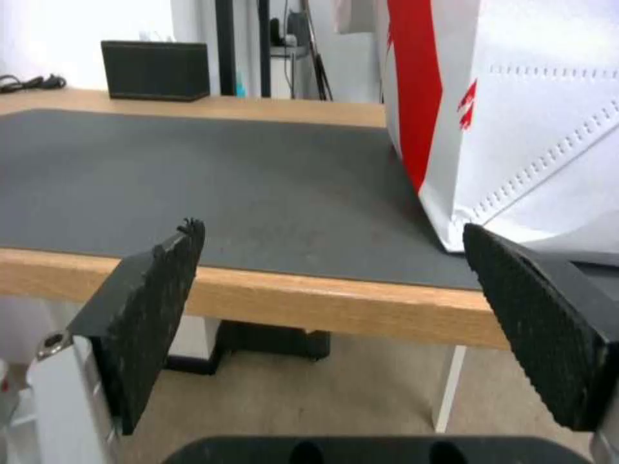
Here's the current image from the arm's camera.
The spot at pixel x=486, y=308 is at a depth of 0.208m.
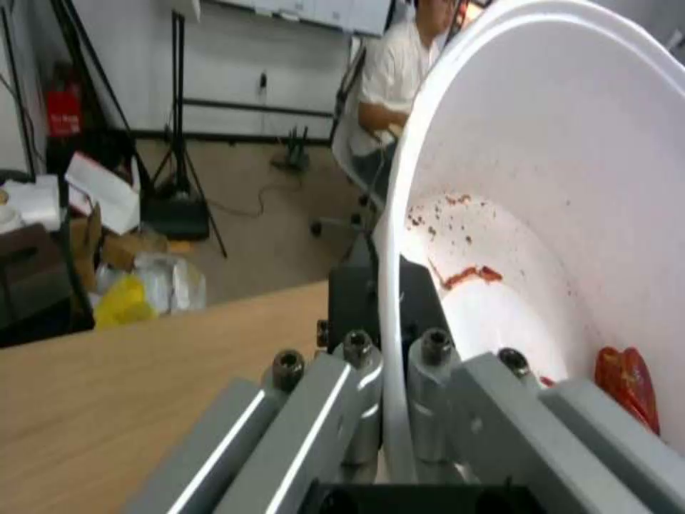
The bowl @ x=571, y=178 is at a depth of 0.221m.
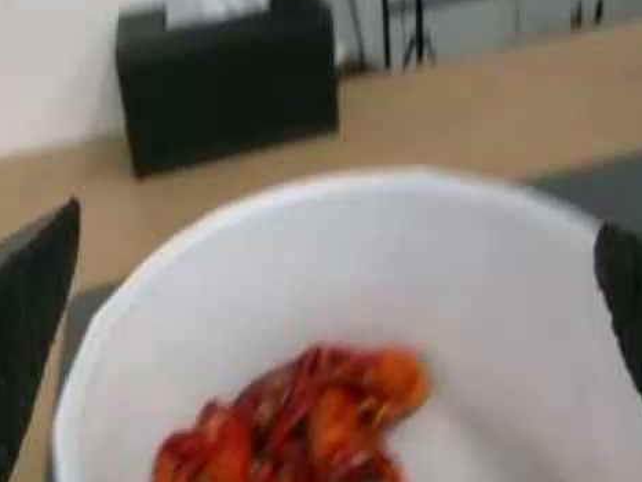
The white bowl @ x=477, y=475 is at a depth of 0.318m.
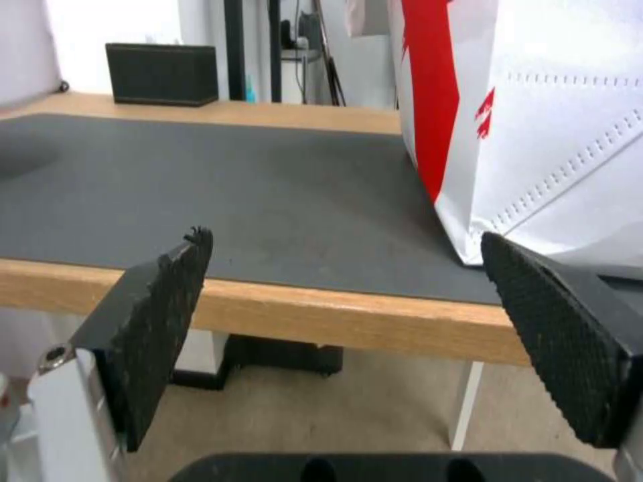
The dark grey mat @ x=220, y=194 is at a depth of 0.347m.
